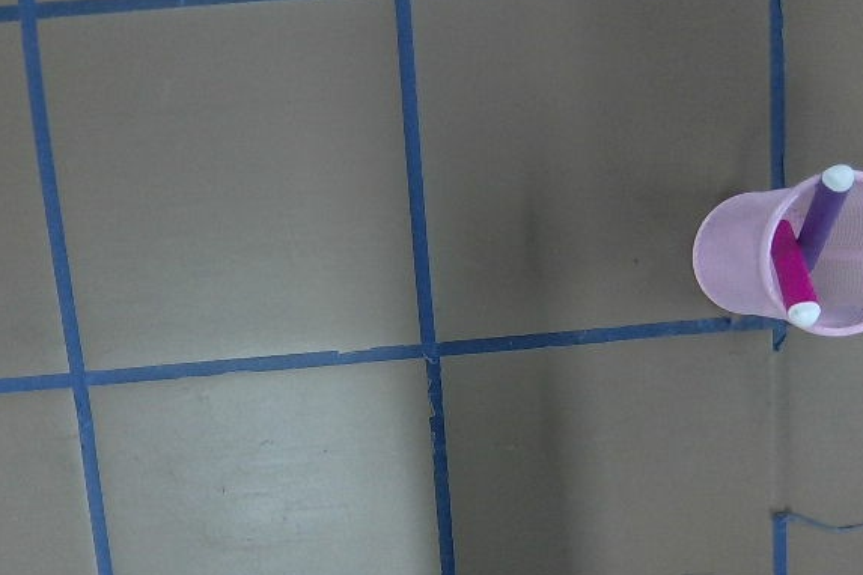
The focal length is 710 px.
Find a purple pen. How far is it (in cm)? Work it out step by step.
Position in the image: (836, 179)
Opposite edges: (803, 254), (843, 164)
Apparent size = sqrt((843 - 803)^2 + (254 - 164)^2) = 98 px
Physical size ≈ 5.1 cm
Depth = focal length * physical size / apparent size = 710 * 5.1 / 98 = 36.9 cm
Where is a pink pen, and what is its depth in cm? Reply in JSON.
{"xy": [800, 300], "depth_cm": 36.8}
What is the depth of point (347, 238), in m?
0.47
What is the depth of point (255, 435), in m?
0.49
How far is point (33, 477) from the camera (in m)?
0.49
